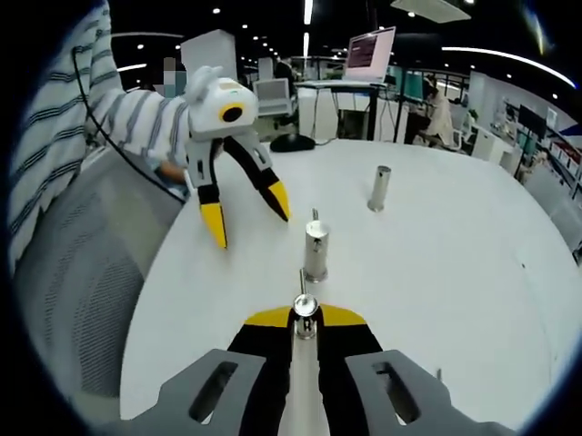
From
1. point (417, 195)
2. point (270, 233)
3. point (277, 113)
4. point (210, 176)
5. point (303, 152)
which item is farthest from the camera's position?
point (277, 113)

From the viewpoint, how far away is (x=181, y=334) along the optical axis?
137mm

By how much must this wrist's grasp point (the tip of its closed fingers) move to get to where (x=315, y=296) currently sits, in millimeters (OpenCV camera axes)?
(10, 10, 49)

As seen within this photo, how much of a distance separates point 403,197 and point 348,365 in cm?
30.4

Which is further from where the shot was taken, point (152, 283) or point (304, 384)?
point (152, 283)

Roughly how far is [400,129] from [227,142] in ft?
6.947

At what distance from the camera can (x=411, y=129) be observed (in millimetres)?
1821

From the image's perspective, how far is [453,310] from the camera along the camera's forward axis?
5.58 inches

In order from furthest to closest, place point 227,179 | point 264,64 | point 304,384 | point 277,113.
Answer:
point 264,64
point 277,113
point 227,179
point 304,384

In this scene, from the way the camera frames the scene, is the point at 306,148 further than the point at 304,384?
Yes

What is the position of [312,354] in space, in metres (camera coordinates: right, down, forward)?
(0.010, 0.111, 0.132)

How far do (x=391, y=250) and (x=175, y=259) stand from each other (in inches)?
10.75

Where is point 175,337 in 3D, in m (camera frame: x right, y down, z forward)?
(-0.124, 0.114, 0.133)

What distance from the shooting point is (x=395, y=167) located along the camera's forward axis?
1.249 feet

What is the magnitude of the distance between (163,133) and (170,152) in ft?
0.105

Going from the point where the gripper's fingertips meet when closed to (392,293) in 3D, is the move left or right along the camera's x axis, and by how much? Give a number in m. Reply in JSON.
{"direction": "right", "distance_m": 0.089}

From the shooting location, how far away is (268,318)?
92 millimetres

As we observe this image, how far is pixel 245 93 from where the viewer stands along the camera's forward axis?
6.38 inches

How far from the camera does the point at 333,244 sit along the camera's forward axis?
0.224 metres

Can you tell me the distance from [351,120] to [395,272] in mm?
2300

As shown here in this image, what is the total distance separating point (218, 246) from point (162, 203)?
148 millimetres

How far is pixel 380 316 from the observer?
153 millimetres

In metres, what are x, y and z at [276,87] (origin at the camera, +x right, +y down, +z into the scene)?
(-0.307, -1.723, 2.027)

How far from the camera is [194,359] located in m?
0.120

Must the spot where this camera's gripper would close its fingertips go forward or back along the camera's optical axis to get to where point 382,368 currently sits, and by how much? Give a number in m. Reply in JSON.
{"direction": "back", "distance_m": 0.080}

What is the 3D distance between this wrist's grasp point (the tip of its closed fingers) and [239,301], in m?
0.080

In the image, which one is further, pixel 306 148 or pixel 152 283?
pixel 306 148
